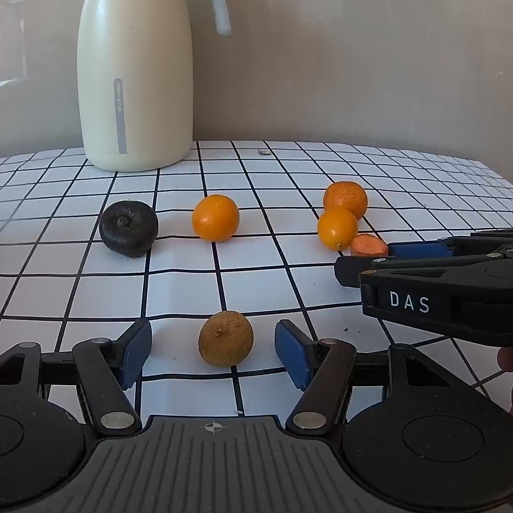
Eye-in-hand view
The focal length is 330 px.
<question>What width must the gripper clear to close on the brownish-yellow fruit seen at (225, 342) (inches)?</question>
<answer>Approx. 1.0 inches.</answer>
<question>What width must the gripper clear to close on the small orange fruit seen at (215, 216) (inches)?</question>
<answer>Approx. 1.3 inches.</answer>
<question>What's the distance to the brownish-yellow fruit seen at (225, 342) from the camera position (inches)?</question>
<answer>Approx. 5.7 inches.</answer>
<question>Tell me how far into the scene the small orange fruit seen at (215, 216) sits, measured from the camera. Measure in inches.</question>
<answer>Approx. 9.0 inches.</answer>
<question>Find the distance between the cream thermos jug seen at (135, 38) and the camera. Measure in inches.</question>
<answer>Approx. 10.4 inches.</answer>
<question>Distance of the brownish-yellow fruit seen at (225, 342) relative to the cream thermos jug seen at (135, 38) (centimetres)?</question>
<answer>Approx. 28.4 centimetres.</answer>
